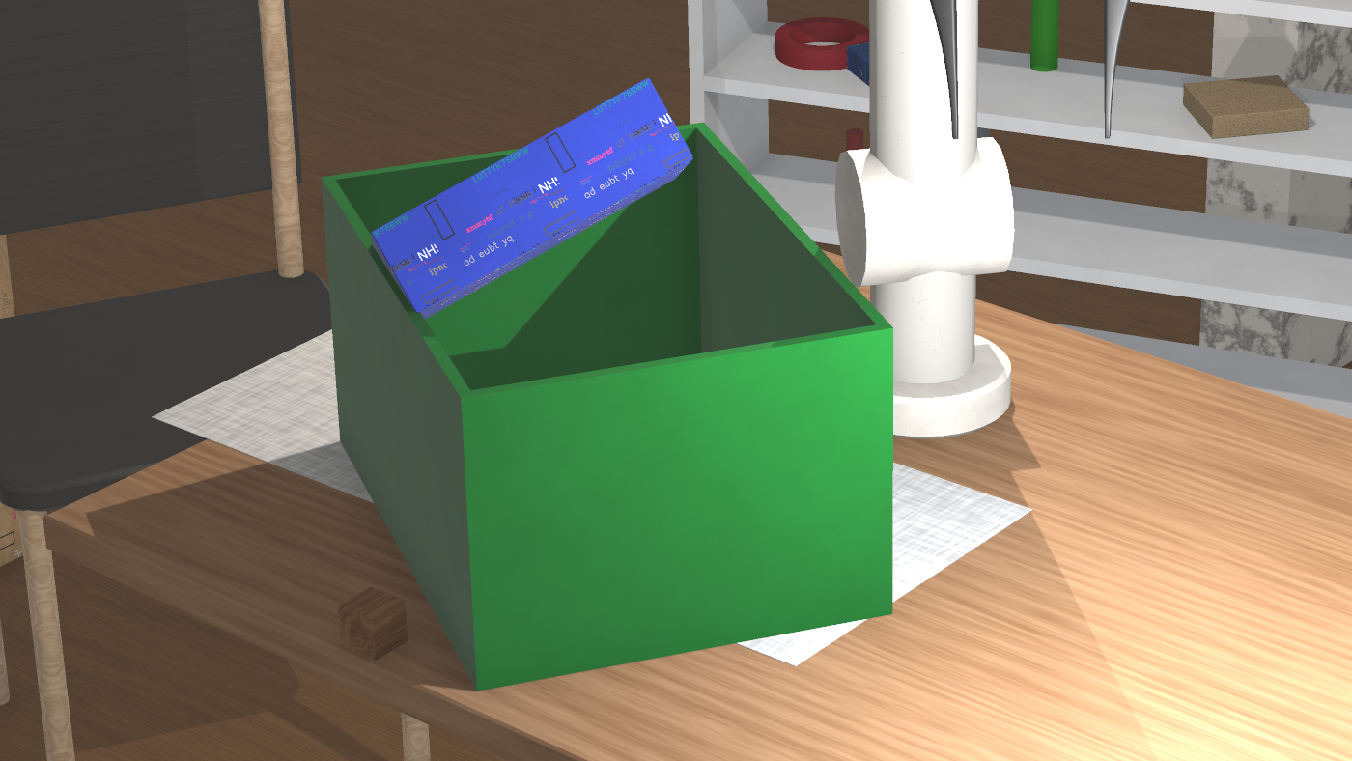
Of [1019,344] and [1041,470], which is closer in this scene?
[1041,470]

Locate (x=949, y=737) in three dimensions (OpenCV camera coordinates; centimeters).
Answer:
(18.0, 23.4, 235.0)

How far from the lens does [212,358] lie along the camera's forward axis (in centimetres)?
379.6

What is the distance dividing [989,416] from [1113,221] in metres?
1.251

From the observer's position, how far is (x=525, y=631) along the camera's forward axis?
240.9 centimetres

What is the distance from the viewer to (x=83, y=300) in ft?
16.592

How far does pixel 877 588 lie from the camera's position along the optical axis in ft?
8.151

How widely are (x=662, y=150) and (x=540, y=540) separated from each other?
0.287 meters

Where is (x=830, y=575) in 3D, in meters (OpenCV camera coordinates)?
(0.107, 0.134, 2.468)

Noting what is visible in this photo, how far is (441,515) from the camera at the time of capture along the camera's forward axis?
7.994ft

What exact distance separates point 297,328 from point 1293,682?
1.692 metres

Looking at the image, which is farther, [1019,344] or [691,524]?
[1019,344]

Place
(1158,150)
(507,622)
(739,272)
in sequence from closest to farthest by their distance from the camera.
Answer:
(507,622) → (739,272) → (1158,150)

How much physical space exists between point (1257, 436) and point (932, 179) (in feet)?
1.058

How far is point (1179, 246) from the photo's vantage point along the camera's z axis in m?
3.895

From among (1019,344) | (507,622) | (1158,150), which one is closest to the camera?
(507,622)

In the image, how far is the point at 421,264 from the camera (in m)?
2.442

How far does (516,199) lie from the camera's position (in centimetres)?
244.9

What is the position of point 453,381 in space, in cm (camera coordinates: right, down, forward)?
(-14.6, 0.1, 234.2)

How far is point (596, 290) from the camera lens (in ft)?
9.074

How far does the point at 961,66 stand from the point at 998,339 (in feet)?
1.065

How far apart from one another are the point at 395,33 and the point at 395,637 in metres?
3.633

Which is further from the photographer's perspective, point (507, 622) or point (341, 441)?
point (341, 441)
